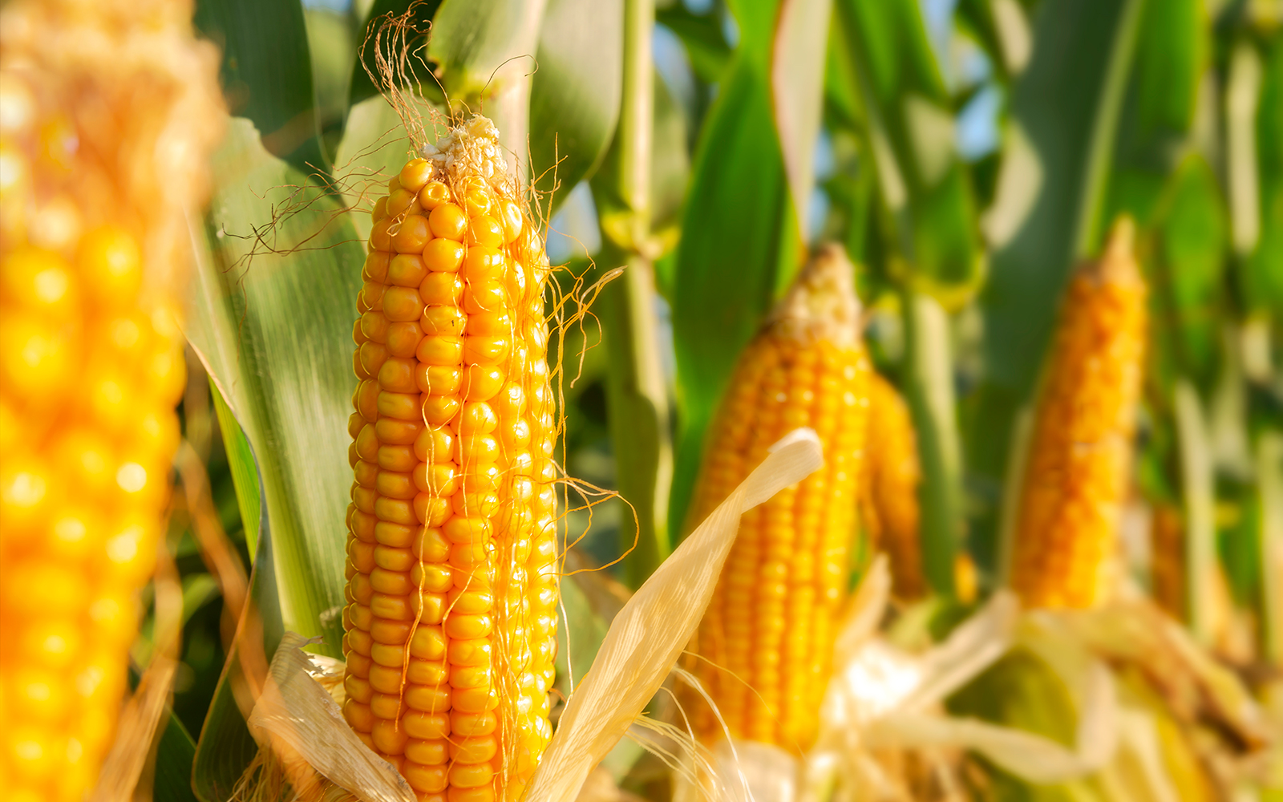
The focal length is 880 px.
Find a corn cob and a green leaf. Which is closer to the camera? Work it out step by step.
Corn cob: pixel (795, 524), depth ~ 30.3 cm
Green leaf: pixel (285, 358), depth ~ 23.1 cm
Compare the depths: 23.1 < 30.3
Closer to the camera: green leaf
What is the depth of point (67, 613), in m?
0.152
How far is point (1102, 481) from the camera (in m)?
0.448
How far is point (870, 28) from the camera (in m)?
0.453
